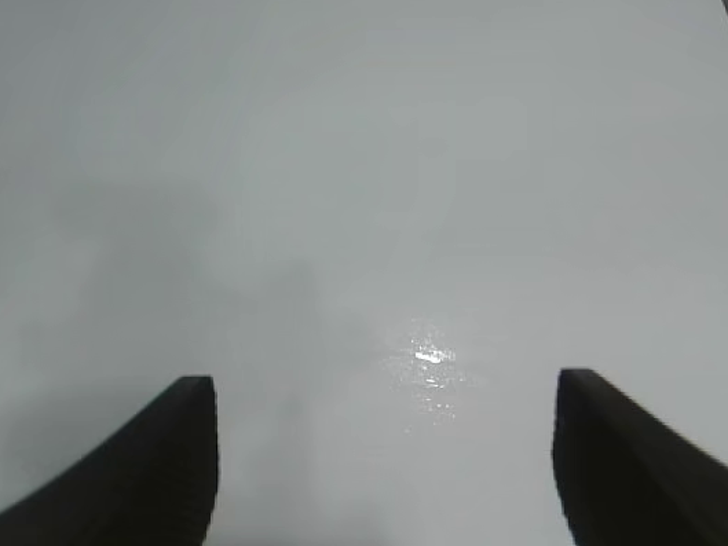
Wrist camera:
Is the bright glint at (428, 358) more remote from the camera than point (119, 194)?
No.
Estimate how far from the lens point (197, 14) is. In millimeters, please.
About 523 mm.
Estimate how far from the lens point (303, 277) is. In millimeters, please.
About 399 mm.
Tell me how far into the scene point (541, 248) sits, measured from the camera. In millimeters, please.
About 409 mm.
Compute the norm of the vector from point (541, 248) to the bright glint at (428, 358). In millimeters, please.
About 100 mm.
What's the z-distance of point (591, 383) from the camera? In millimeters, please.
About 110 mm.
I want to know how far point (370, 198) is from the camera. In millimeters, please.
About 429 mm.
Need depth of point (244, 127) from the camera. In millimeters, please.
About 461 mm.
